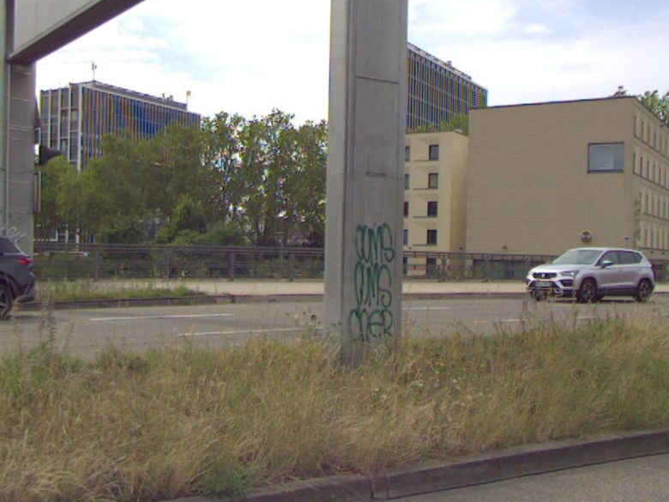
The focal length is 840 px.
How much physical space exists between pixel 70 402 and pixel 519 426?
11.0 feet

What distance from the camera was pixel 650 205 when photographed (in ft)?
258

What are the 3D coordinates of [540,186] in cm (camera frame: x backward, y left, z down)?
(-7063, -1644, -496)

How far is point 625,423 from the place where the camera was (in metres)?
7.21

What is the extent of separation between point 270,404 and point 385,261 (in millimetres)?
3647

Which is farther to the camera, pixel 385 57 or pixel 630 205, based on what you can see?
pixel 630 205

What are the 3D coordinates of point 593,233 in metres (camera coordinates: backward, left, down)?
(-68.71, -19.98, -1.25)

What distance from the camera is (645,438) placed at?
278 inches

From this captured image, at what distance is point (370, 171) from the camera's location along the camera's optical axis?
8.44 metres

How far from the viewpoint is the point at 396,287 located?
8.74 meters

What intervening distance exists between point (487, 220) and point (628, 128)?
12.6 meters

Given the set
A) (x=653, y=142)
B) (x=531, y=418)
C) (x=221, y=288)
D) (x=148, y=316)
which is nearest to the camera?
(x=531, y=418)

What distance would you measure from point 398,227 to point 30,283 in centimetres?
895

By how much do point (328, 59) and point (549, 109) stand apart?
65.0 metres

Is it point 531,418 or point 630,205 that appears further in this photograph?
point 630,205

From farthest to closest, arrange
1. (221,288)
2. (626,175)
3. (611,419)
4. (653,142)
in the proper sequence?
(653,142) → (626,175) → (221,288) → (611,419)

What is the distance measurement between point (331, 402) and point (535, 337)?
12.8ft

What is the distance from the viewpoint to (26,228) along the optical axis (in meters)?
18.4

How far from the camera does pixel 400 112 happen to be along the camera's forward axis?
8.70m

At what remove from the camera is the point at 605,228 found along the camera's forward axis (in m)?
68.3

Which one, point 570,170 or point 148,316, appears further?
point 570,170

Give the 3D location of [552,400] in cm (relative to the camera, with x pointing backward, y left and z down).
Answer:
(-695, -171, 114)

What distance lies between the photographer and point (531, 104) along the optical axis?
233ft
